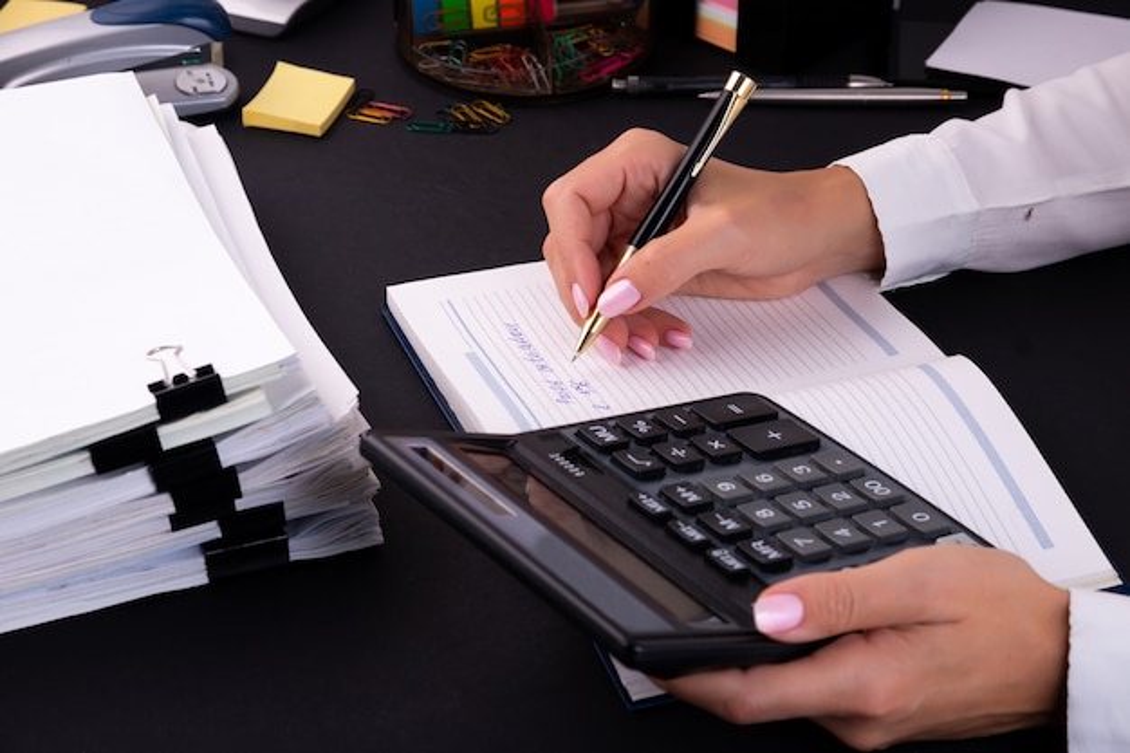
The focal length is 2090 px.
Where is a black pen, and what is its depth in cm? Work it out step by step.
Position in the image: (681, 183)
Edge pixels: (573, 356), (746, 78)
Span in the image = sqrt((746 - 573)^2 + (356 - 78)^2) = 327 px
Physical span ≈ 12.9 cm
Depth = focal length * physical span / span in the image = 2090 * 12.9 / 327 = 82.4 cm
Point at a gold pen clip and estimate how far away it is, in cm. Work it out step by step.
Position in the image: (731, 112)
Edge pixels: (695, 176), (746, 76)
Span in the image = sqrt((746 - 695)^2 + (176 - 76)^2) = 112 px
Physical span ≈ 4.4 cm
Depth = focal length * physical span / span in the image = 2090 * 4.4 / 112 = 82.1 cm
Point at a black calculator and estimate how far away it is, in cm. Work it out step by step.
Position in the image: (666, 519)
Edge pixels: (374, 464), (981, 540)
Span in the image = sqrt((981 - 374)^2 + (540 - 464)^2) = 612 px
Physical span ≈ 19.6 cm
Depth = focal length * physical span / span in the image = 2090 * 19.6 / 612 = 66.9 cm
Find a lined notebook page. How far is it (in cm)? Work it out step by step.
Position in the image: (546, 387)
Edge pixels: (416, 354), (930, 343)
Span in the image = sqrt((930 - 416)^2 + (354 - 343)^2) = 514 px
Physical span ≈ 19.9 cm
Depth = focal length * physical span / span in the image = 2090 * 19.9 / 514 = 80.9 cm
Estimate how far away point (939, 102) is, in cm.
98.9
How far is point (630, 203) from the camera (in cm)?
85.4
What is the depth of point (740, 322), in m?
0.828
